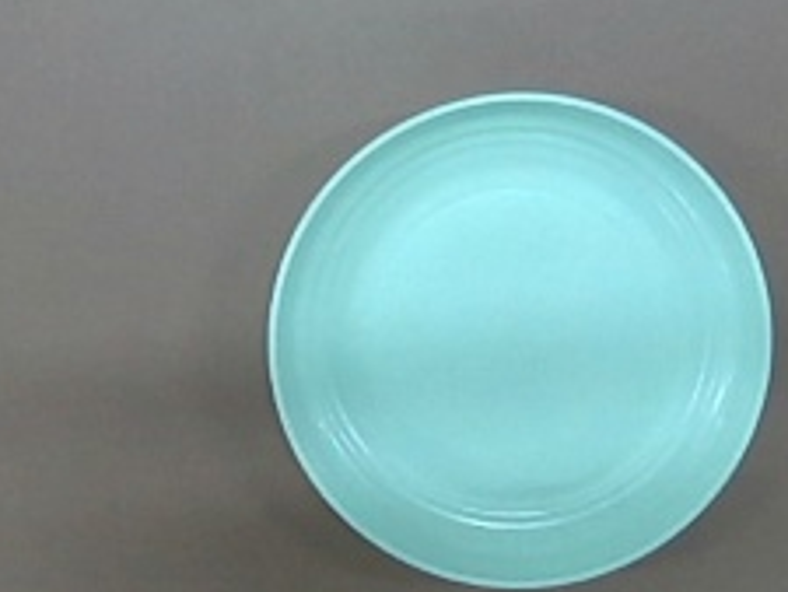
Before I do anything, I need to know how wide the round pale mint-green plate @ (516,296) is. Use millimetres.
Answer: 196 millimetres
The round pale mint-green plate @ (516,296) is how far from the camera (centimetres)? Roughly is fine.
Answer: 55 centimetres
